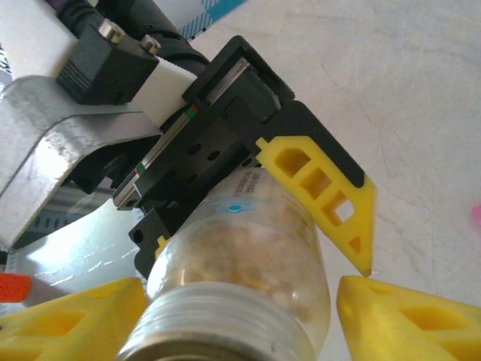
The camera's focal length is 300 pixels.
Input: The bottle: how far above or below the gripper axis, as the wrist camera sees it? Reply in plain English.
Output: Offset is 0.02 meters up.
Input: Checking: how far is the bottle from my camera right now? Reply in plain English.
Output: Roughly 0.07 meters from the viewpoint.
